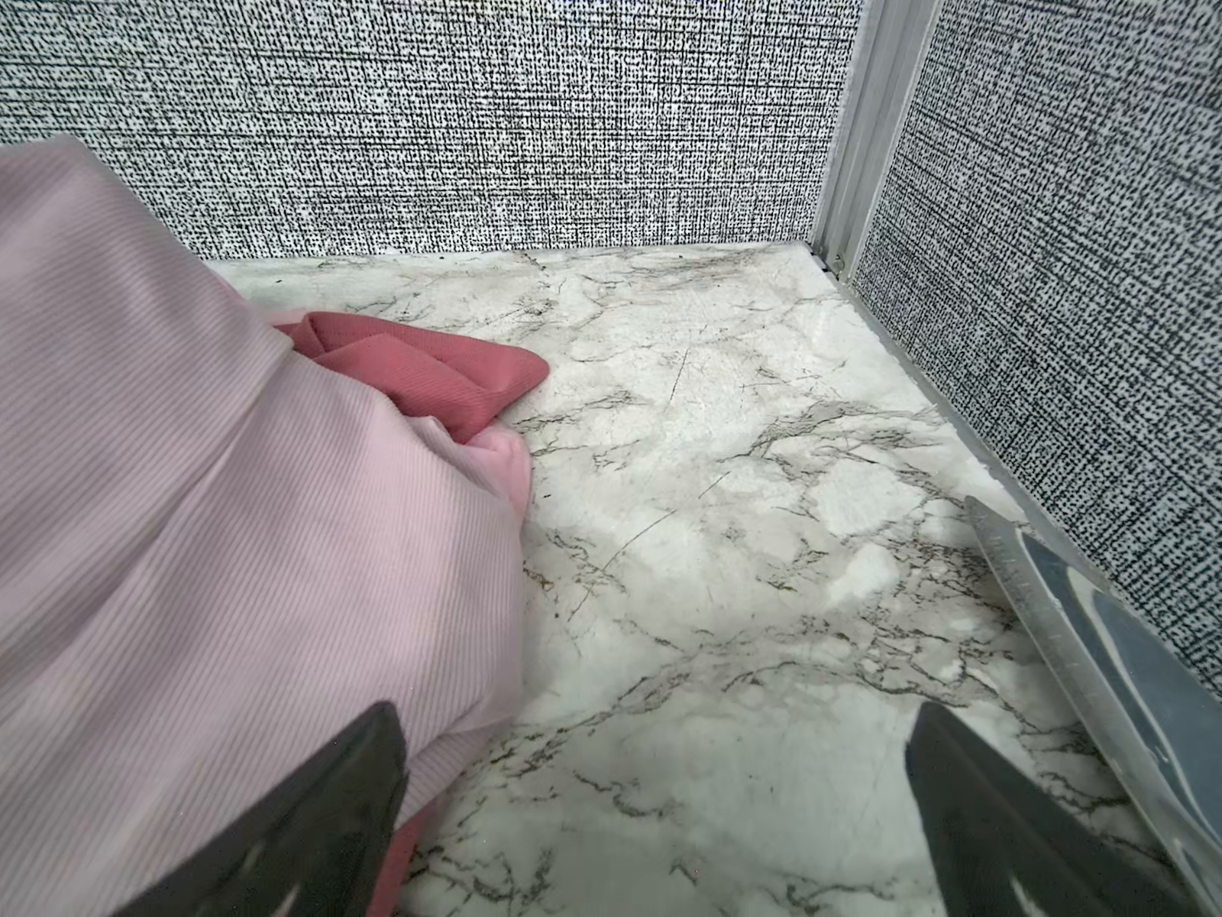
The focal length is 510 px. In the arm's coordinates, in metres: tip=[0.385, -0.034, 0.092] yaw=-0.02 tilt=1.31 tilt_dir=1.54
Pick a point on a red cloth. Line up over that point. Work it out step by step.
Red cloth: at (450, 377)
Where the gripper would land: (642, 852)
Gap right in the image ≈ -0.092 m
Gap up in the image ≈ 0.159 m
Image right, in the arm's axes = (cos(yaw), sin(yaw)) = (cos(-0.02), sin(-0.02)) = (1.000, -0.020)
Image up, in the arm's axes = (-sin(yaw), cos(yaw)) = (0.020, 1.000)
Move = gap right * image right + gap up * image up = -0.092 * (1.000, -0.020) + 0.159 * (0.020, 1.000) = (-0.089, 0.161) m
Target = tip + move = (0.385, -0.034) + (-0.089, 0.161) = (0.296, 0.127) m
Distance to move = sqrt((-0.089)^2 + 0.161^2) = 0.184 m
Lined up before moving (within 0.02 m)? 0.184 >= 0.02, so no
